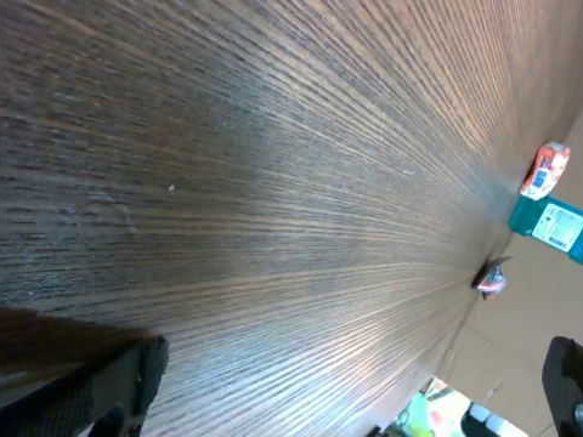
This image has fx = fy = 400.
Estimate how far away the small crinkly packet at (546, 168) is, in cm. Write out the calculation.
Physical size ≈ 7.7 cm
Opposite edges: (533, 199), (558, 143)
Size in the image = √((558 − 533)² + (199 − 143)²) = 61 px
Distance = focal length × physical size / size in the image = 400 × 7.7 / 61 = 50.5 cm
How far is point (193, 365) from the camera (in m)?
0.12
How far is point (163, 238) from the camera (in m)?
0.09
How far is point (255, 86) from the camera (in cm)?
8.8
